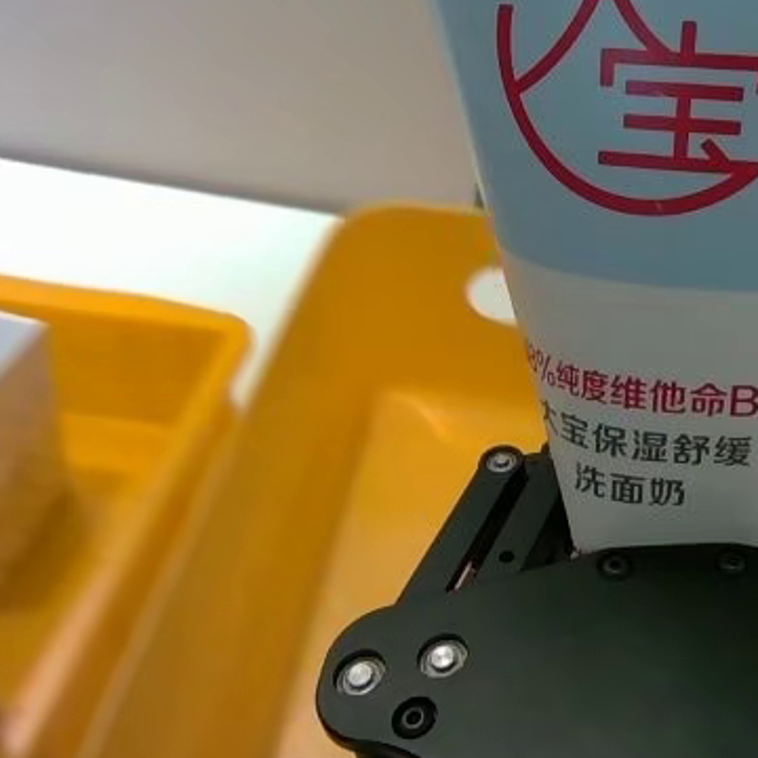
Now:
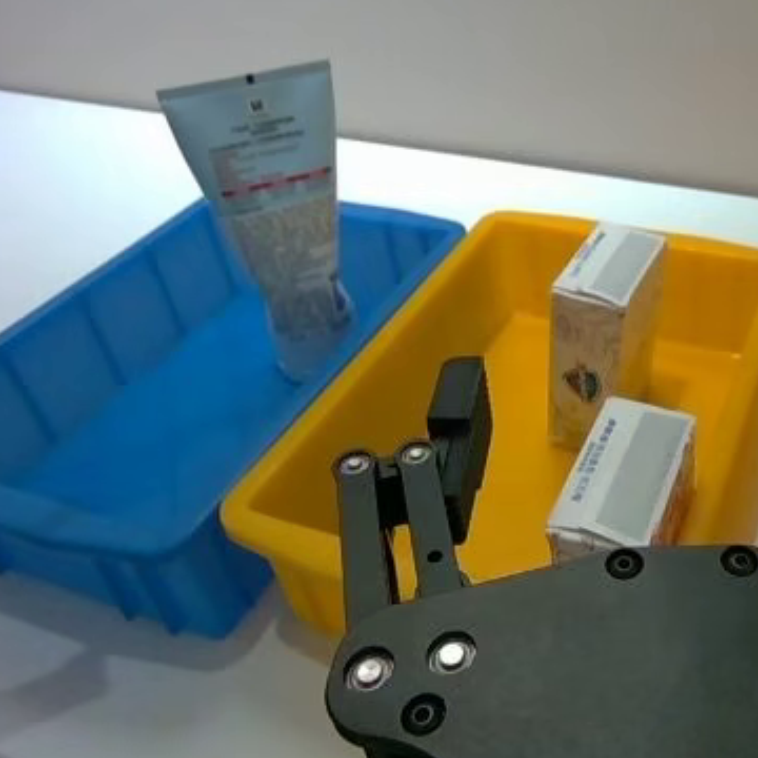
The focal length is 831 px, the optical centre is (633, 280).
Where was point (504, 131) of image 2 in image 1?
out of view
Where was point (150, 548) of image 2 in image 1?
out of view
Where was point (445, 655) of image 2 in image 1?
on the gripper
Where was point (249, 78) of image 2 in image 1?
out of view
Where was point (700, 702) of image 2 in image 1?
on the gripper
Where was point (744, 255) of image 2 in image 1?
[187, 316]
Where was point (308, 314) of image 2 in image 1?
out of view
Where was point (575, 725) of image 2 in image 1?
on the gripper
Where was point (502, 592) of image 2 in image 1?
on the gripper
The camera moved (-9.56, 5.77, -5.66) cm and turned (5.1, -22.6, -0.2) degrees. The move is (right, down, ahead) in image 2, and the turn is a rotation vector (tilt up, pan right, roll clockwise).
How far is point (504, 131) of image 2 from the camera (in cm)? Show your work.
Match in image 1: out of view, so can't triangulate
Depth: about 65.5 cm
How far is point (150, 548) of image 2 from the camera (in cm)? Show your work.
Match in image 1: out of view, so can't triangulate
Depth: about 29.0 cm
